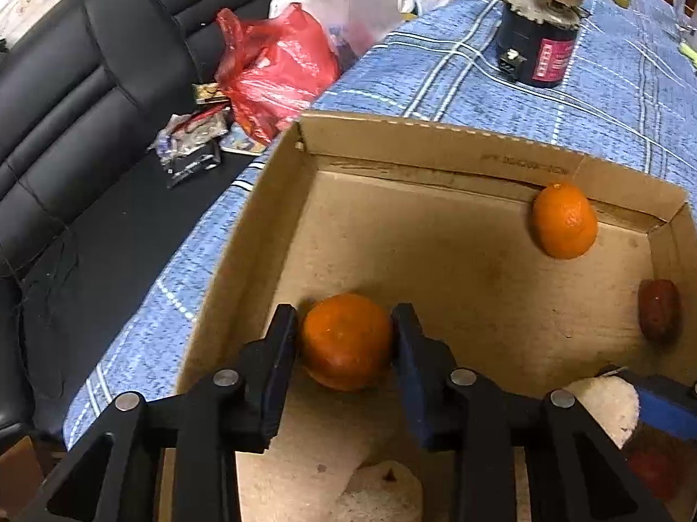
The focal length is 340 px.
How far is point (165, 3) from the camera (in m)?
0.603
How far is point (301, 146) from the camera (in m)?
0.145
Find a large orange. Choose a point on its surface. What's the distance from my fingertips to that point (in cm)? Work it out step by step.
Where the fingertips would meet: pixel (343, 314), depth ~ 13.1 cm
Large orange: pixel (346, 336), depth ~ 10.2 cm
Forward = object depth - fingertip depth = 10.2 - 13.1 = -2.9 cm
Right of the fingertips ~ 0.1 cm
Down from the fingertips ~ 0.0 cm
Straight-line distance = sqrt(forward**2 + right**2 + down**2) = sqrt((-2.9)**2 + 0.1**2 + 0.0**2) = 2.9 cm
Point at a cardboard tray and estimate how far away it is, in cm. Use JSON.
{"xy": [389, 210], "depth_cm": 15.3}
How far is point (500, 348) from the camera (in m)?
0.117
